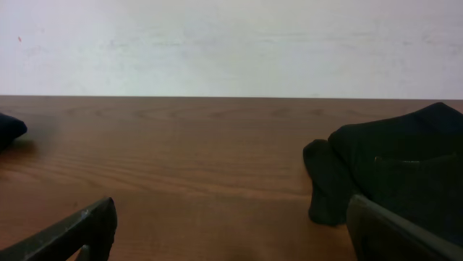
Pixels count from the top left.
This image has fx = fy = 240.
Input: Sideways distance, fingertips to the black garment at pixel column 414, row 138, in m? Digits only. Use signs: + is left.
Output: -0.255
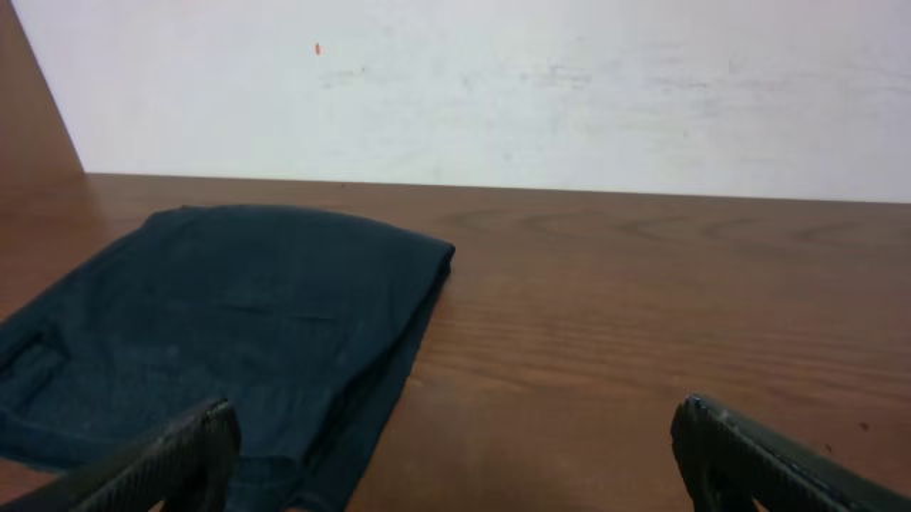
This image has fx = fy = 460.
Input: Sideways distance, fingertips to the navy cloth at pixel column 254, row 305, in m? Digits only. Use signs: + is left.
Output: +0.140
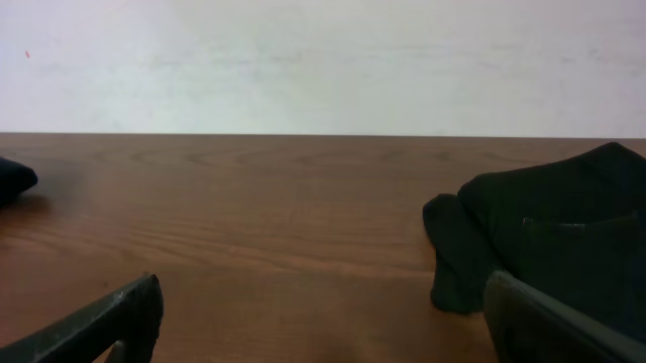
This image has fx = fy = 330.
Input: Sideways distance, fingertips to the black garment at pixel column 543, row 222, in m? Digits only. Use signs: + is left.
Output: -0.202
